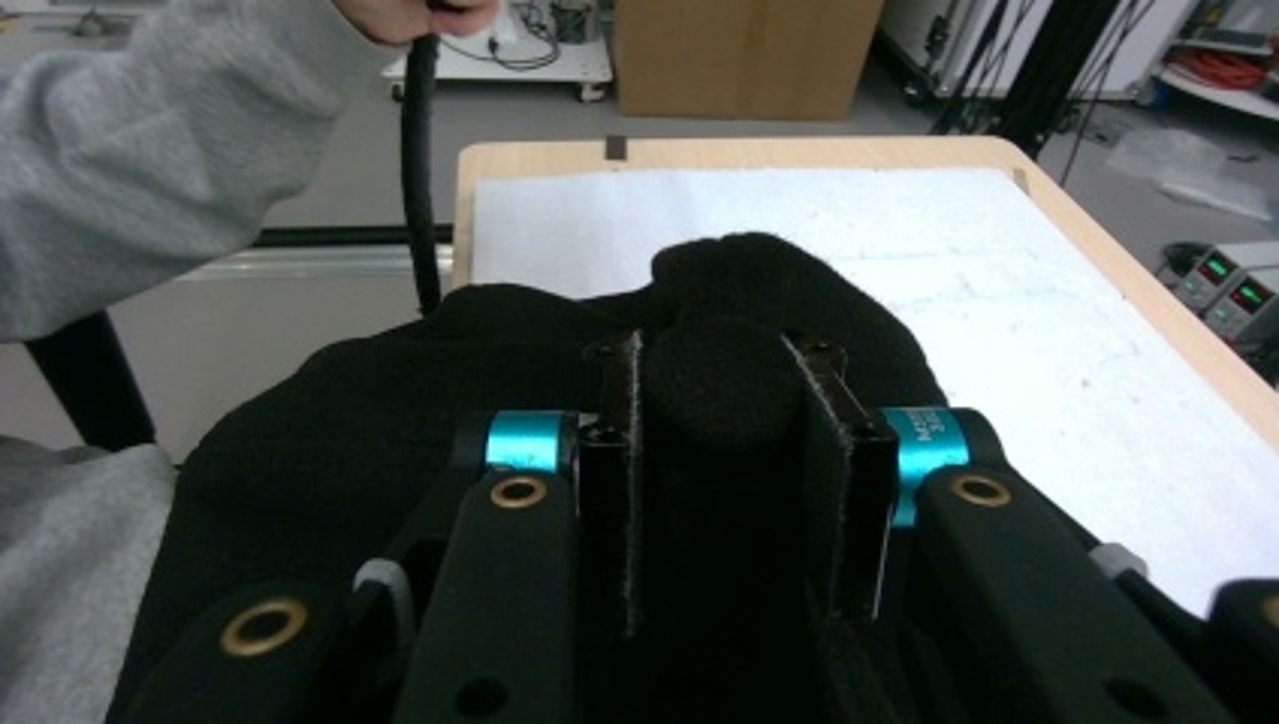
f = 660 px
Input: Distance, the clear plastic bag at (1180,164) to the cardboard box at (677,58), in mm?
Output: 1635 millimeters
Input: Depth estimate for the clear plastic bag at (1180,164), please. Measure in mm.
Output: 2062 millimeters
